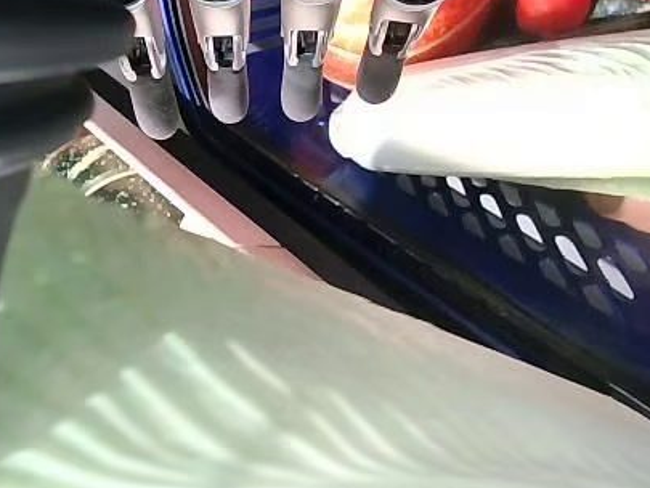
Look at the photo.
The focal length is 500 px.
[request] How far away does pixel (x=175, y=190) sit from the point where this was shot?
[reply] Approximately 13.7 in
[request] Which is closer to where the photo was taken from, pixel (x=288, y=411) or pixel (x=389, y=12)?
[reply] Pixel (x=288, y=411)
[request] At what distance from the camera does pixel (x=211, y=278) appear?
[reply] Approximately 4.2 in
[request] Roughly how much farther back than pixel (x=490, y=455) is pixel (x=613, y=5)?
[reply] Approximately 8.2 in
[request] How distant is pixel (x=490, y=455) from pixel (x=175, y=190)?
[reply] Approximately 11.2 in
[request] Camera distance of pixel (x=219, y=424)?
[reply] Approximately 3.8 in
[request] Between pixel (x=211, y=278) and pixel (x=219, y=424), what's the distance?
[reply] Approximately 1.2 in
